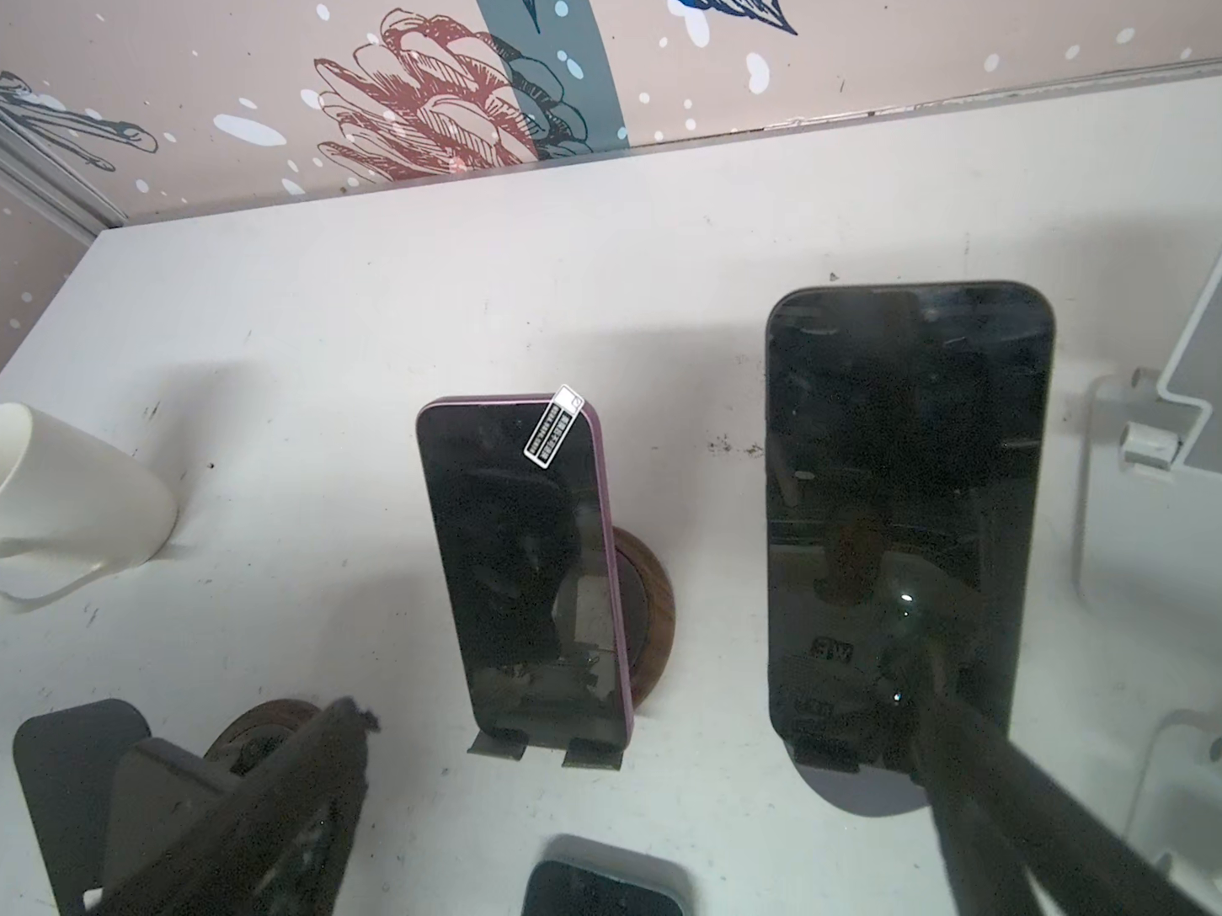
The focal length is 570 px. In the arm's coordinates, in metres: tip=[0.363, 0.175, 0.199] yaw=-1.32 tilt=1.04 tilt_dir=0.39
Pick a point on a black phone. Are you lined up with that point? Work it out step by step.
Black phone: at (906, 374)
Spot straight below the gripper: (743, 757)
Error right in the picture ≈ 0.065 m
Error up in the picture ≈ 0.079 m
Picture right, in the arm's axes = (cos(yaw), sin(yaw)) = (cos(-1.32), sin(-1.32)) = (0.248, -0.969)
Picture up, in the arm's axes = (-sin(yaw), cos(yaw)) = (0.969, 0.248)
Move = error right × picture right + error up × picture up = 0.065 × (0.248, -0.969) + 0.079 × (0.969, 0.248) = (0.093, -0.043) m
Goal = tip + move = (0.363, 0.175) + (0.093, -0.043) = (0.456, 0.132) m
Length of the move = √(0.093² + (-0.043)²) = 0.102 m
Lined up (within 0.02 m)? 0.102 ≥ 0.02, so no
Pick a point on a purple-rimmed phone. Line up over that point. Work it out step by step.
Purple-rimmed phone: at (519, 518)
Spot straight below the gripper: (743, 757)
Error right in the picture ≈ -0.067 m
Error up in the picture ≈ 0.071 m
Picture right, in the arm's axes = (cos(yaw), sin(yaw)) = (cos(-1.32), sin(-1.32)) = (0.248, -0.969)
Picture up, in the arm's axes = (-sin(yaw), cos(yaw)) = (0.969, 0.248)
Move = error right × picture right + error up × picture up = -0.067 × (0.248, -0.969) + 0.071 × (0.969, 0.248) = (0.052, 0.083) m
Goal = tip + move = (0.363, 0.175) + (0.052, 0.083) = (0.415, 0.258) m
Length of the move = √(0.052² + 0.083²) = 0.098 m
Lined up already (within 0.02 m)? 0.098 ≥ 0.02, so no
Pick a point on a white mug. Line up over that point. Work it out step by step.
White mug: at (19, 486)
Spot straight below the gripper: (743, 757)
Error right in the picture ≈ -0.370 m
Error up in the picture ≈ 0.122 m
Picture right, in the arm's axes = (cos(yaw), sin(yaw)) = (cos(-1.32), sin(-1.32)) = (0.248, -0.969)
Picture up, in the arm's axes = (-sin(yaw), cos(yaw)) = (0.969, 0.248)
Move = error right × picture right + error up × picture up = -0.370 × (0.248, -0.969) + 0.122 × (0.969, 0.248) = (0.026, 0.389) m
Goal = tip + move = (0.363, 0.175) + (0.026, 0.389) = (0.389, 0.564) m
Length of the move = √(0.026² + 0.389²) = 0.390 m
Lined up already (within 0.02 m)? 0.390 ≥ 0.02, so no
